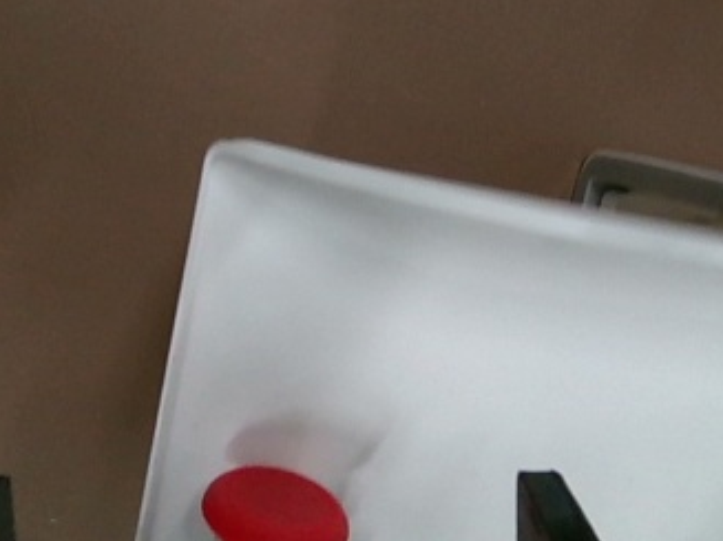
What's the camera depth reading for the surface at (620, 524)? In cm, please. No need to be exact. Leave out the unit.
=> 27
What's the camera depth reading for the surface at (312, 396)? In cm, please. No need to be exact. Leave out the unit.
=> 23
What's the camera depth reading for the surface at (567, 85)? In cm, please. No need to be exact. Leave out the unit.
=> 39
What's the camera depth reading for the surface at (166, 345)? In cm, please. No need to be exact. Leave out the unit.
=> 39
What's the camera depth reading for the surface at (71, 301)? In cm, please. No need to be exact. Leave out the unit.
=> 37
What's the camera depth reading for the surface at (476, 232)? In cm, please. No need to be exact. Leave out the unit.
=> 22
